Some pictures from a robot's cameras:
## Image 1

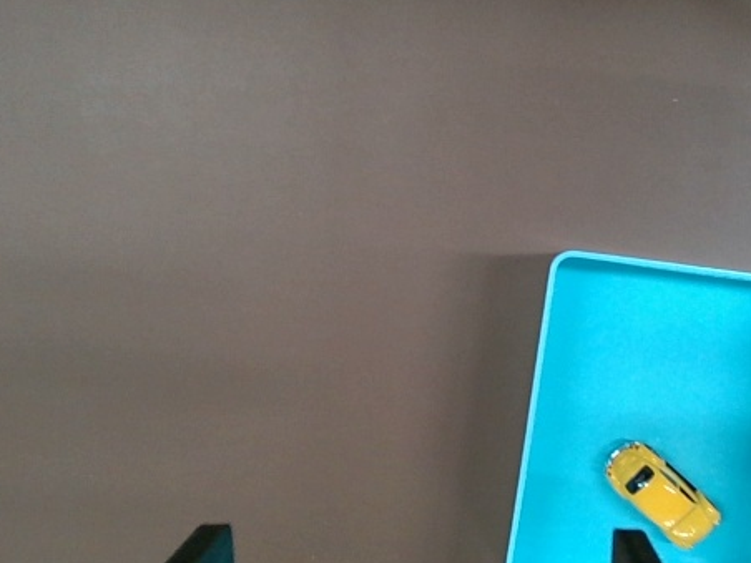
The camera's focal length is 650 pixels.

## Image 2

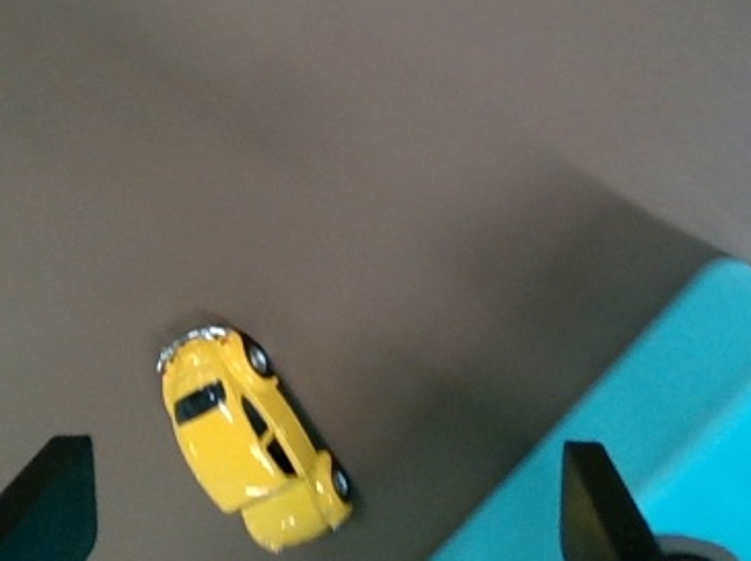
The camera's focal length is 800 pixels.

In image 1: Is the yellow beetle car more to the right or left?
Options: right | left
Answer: right
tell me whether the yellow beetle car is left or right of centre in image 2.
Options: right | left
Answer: left
